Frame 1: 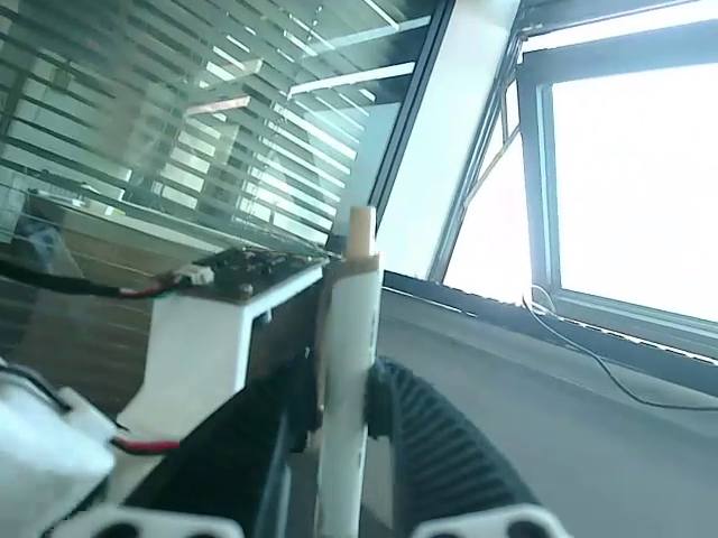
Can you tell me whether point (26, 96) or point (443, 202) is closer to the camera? Point (26, 96).
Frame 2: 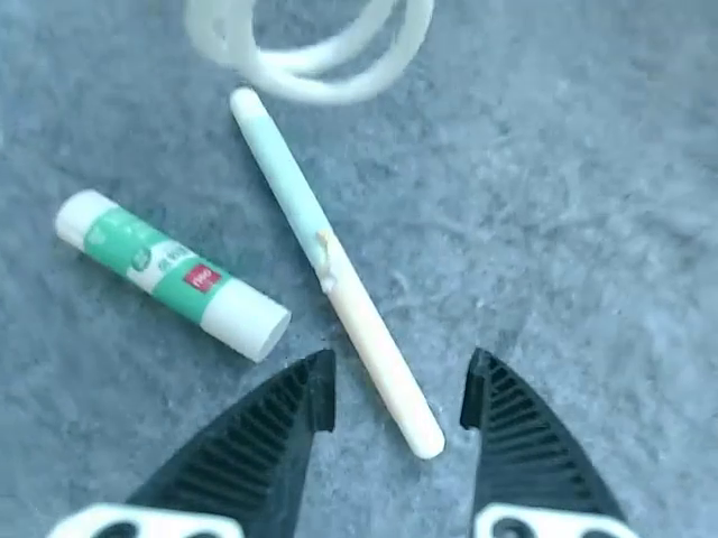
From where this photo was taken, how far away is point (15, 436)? Roughly 17.2cm.
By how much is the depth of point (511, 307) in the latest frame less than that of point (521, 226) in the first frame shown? 62.4cm.
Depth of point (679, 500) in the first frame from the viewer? Roughly 41.6cm.
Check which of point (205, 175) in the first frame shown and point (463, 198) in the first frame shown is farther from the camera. Point (463, 198) in the first frame shown.
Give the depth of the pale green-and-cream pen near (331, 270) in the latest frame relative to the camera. Roughly 16.9cm.
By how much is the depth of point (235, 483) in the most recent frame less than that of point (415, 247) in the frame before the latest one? 67.0cm.
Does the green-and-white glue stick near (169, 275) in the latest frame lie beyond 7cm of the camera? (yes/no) Yes.
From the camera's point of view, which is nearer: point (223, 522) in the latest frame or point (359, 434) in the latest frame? Point (223, 522) in the latest frame.
